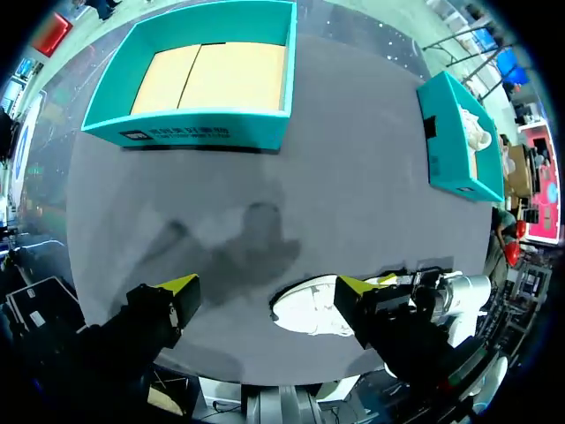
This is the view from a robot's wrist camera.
Input: Camera-to-sneaker at (305, 314) range?
Output: 0.29 metres
Input: What's the z-distance of point (357, 191) from the camera?
Output: 0.35 metres
Input: Is the gap between the camera and point (273, 343) smaller than 0.78 metres? Reply YES or NO.
Output: YES
Input: Let me know the depth of point (305, 183).
Output: 0.34 metres
